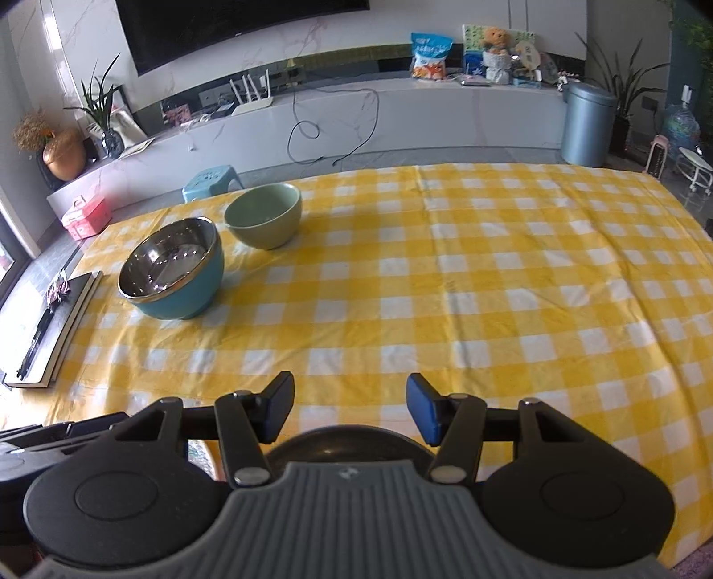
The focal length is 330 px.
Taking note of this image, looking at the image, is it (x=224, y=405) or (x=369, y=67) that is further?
(x=369, y=67)

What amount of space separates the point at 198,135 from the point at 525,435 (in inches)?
66.16

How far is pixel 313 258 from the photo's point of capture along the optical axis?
0.370 meters

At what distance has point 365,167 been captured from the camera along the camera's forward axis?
133.3 cm

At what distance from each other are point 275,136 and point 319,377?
1383 mm

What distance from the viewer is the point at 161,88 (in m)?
1.312

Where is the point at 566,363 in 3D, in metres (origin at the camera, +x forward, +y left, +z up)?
(0.238, -0.184, -0.054)

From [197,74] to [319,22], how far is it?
67.4cm

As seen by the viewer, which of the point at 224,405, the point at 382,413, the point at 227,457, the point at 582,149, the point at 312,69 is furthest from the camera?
the point at 312,69

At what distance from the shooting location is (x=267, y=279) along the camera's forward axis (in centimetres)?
35.8

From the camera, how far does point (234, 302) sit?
1.121 feet

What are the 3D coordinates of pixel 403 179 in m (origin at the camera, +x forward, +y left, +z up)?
(0.461, -0.076, 0.176)

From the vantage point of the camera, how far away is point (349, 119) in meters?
1.300

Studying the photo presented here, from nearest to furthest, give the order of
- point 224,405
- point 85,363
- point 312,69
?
point 224,405 → point 85,363 → point 312,69

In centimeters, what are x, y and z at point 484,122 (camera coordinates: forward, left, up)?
(126.8, -60.3, 79.9)

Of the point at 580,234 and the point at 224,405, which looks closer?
the point at 224,405

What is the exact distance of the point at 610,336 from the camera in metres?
0.245

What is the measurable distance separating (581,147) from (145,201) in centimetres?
220.8

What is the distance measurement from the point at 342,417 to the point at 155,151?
5.609 feet

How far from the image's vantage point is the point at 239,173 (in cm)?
148.0

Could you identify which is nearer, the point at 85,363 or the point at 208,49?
the point at 85,363

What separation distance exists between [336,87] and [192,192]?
0.790 m

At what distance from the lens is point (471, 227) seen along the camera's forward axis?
369mm
